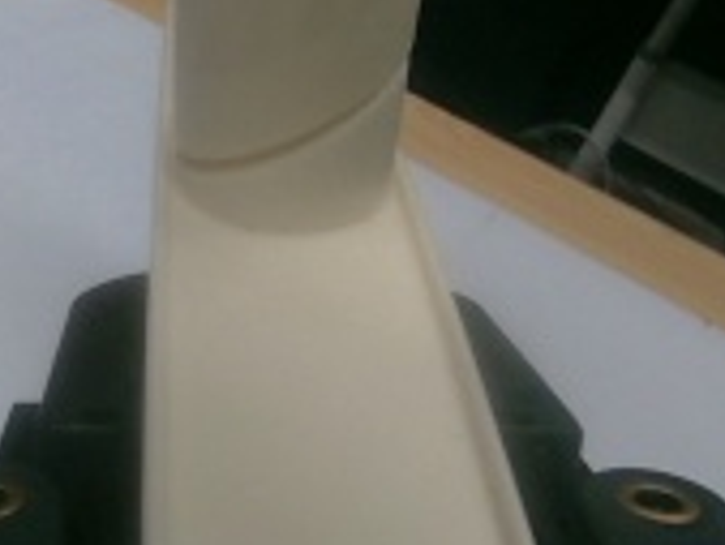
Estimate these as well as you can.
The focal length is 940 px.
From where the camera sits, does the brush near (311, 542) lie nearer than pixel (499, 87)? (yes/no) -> yes
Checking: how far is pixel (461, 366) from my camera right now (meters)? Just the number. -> 0.088
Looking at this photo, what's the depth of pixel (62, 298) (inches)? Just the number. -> 9.5
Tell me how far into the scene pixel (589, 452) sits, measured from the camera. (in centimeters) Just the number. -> 26.7
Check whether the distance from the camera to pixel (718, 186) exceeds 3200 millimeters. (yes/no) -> no
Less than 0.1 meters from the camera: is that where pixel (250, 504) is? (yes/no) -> yes
